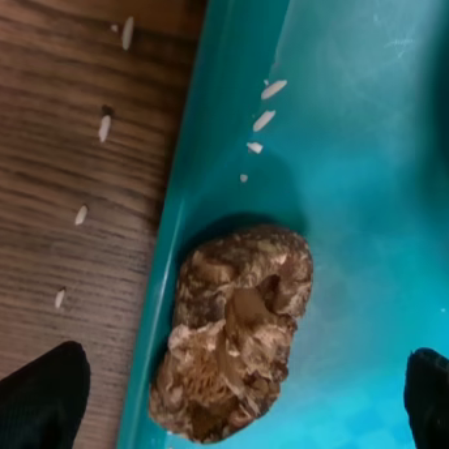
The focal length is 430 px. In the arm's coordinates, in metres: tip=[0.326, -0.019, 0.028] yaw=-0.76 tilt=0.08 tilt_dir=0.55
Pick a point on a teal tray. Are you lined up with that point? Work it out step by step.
Teal tray: pixel (376, 45)
Where the gripper would land: (244, 334)
Gap right in the picture ≈ 0.031 m
Gap up in the picture ≈ 0.068 m
Picture right, in the arm's axes = (cos(yaw), sin(yaw)) = (cos(-0.76), sin(-0.76)) = (0.725, -0.689)
Picture up, in the arm's axes = (-sin(yaw), cos(yaw)) = (0.689, 0.725)
Move = gap right × picture right + gap up × picture up = 0.031 × (0.725, -0.689) + 0.068 × (0.689, 0.725) = (0.069, 0.028) m
Goal = tip + move = (0.326, -0.019) + (0.069, 0.028) = (0.395, 0.009) m
Length of the move = √(0.069² + 0.028²) = 0.074 m
Lined up (within 0.02 m)? 0.074 ≥ 0.02, so no
